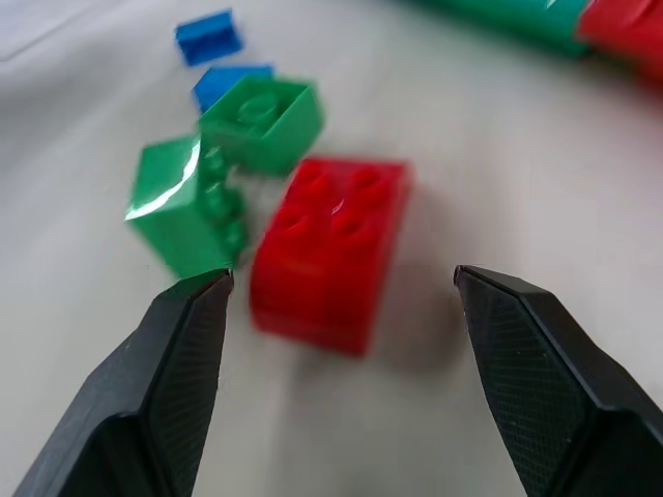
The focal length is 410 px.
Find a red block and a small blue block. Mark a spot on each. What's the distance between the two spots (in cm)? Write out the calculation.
Red block: at (323, 256), depth ≈ 9.9 cm
Small blue block: at (205, 38), depth ≈ 22.0 cm
Difference in the image plane ≈ 13.2 cm
Depth difference = 22.0 - 9.9 = 12.1 cm
Total distance = sqrt(difference in the image plane^2 + depth difference^2) = sqrt(13.2^2 + 12.1^2) = 17.9 cm
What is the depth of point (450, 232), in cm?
12.3
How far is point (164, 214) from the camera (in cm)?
11.2
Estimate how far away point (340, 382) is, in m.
0.104
